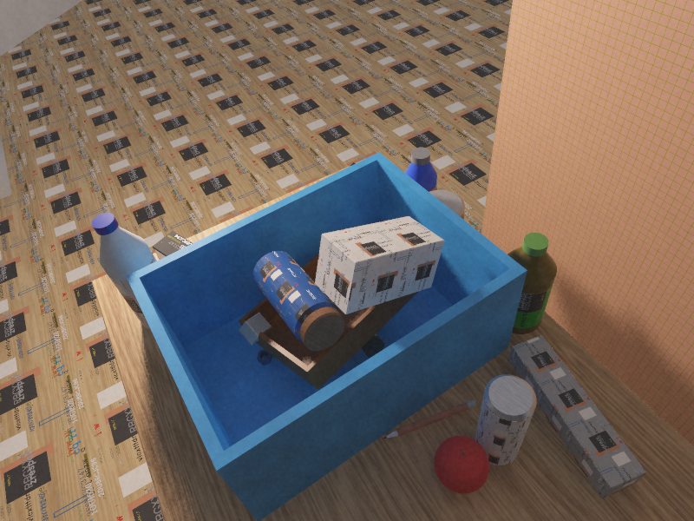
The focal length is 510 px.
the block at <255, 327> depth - 26.7 inches.
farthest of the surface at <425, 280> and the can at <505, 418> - The surface at <425, 280>.
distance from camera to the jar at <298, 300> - 23.6 inches.
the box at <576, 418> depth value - 24.0 inches.
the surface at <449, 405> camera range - 26.6 inches.
